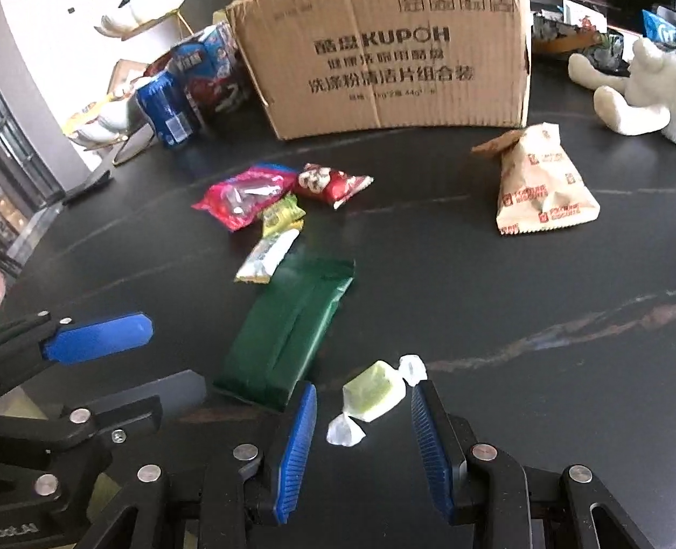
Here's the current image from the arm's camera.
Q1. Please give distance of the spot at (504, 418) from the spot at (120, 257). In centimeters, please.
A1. 34.0

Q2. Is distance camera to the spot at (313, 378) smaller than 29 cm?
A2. yes

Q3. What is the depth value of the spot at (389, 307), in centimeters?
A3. 16.7

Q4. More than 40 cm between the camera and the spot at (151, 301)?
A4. no

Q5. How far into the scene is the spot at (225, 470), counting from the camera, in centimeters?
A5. 6.6

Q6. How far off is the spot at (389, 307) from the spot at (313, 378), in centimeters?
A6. 5.2

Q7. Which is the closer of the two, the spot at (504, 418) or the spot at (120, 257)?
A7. spot at (504, 418)

